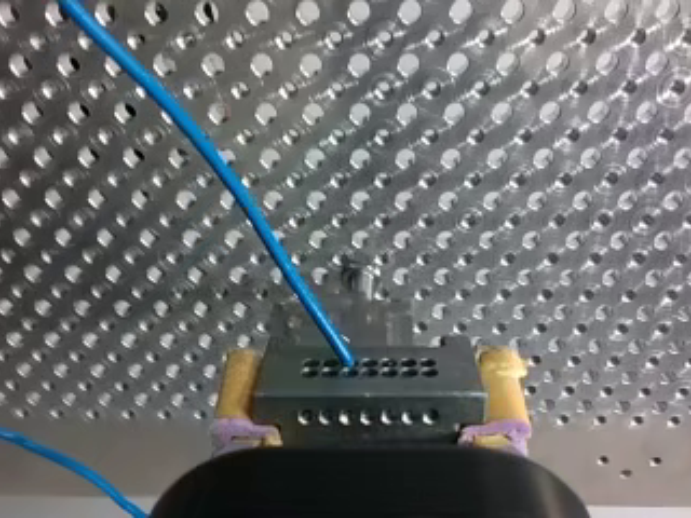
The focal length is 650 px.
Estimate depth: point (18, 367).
Approximately 0.353 meters.
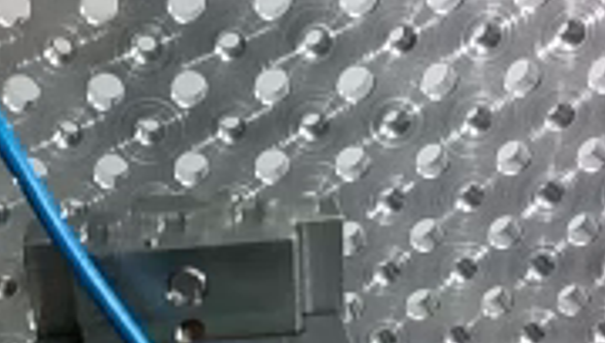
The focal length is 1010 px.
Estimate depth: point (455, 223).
Approximately 0.263 meters.
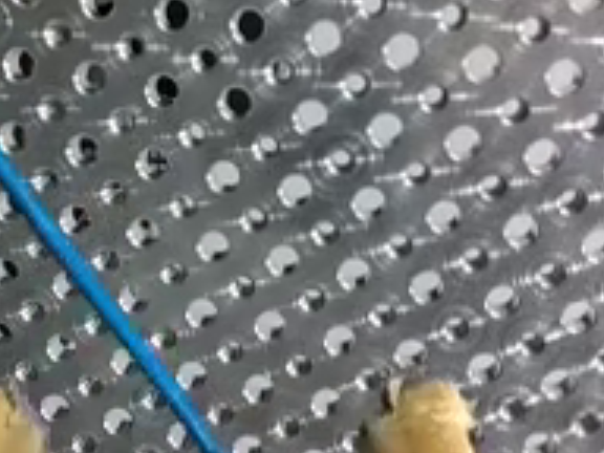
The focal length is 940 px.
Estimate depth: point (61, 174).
Approximately 0.260 meters.
